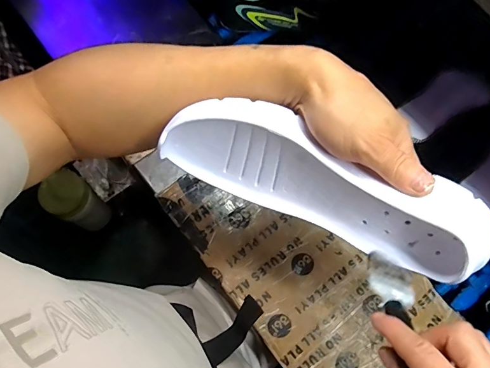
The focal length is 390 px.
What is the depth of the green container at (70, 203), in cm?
65.6
